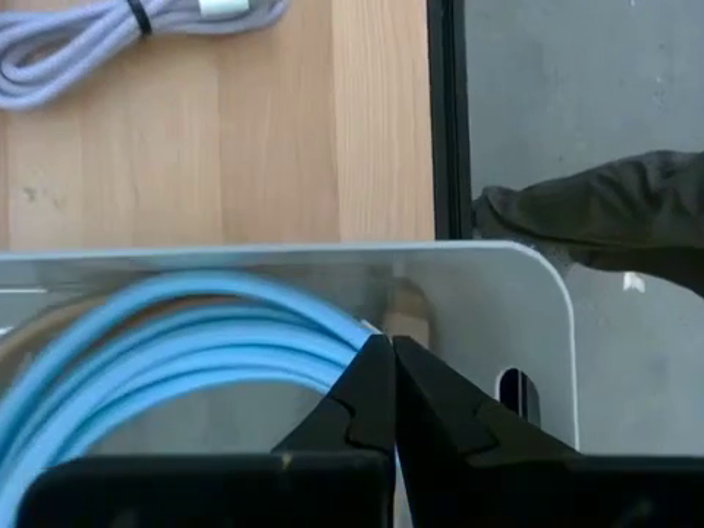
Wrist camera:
1. The surface at (137,235) is how far from the camera? No need to be exact.
Roughly 7 inches.
2. What's the distance to the surface at (585,103) from the camera position? No need to be exact.
Looks like 54 inches.
3. From where this photo was taken, how far away is the surface at (446,292)? No need to be exact.
7 inches, roughly.
